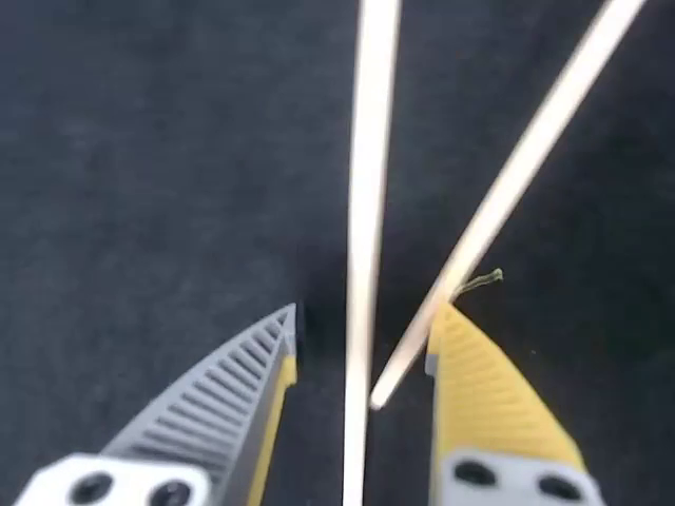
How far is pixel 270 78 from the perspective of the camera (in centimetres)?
10.1

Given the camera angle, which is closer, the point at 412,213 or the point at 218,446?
the point at 218,446

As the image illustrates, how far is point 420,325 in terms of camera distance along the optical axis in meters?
0.119

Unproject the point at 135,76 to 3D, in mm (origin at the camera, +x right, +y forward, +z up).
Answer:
(-40, 102, 36)

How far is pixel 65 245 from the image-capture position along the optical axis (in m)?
0.115

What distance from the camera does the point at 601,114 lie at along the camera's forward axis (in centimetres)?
10.1

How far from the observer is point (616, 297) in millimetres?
114

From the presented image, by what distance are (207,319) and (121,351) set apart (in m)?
0.025

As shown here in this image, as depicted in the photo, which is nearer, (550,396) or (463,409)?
(463,409)

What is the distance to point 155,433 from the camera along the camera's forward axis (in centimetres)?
8.5

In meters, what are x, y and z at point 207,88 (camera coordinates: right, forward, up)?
(-0.025, 0.102, 0.034)

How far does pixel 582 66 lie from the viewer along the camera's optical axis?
98 millimetres

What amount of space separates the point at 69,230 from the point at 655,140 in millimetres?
132

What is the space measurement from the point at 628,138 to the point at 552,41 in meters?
0.027

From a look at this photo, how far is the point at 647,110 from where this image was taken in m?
0.100

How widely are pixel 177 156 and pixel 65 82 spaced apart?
0.027 m

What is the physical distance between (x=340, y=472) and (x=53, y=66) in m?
0.123

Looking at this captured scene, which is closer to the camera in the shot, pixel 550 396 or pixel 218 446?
pixel 218 446

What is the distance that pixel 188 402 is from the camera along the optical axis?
9.2 centimetres

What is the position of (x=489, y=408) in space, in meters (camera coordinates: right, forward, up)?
(0.030, 0.089, -0.030)
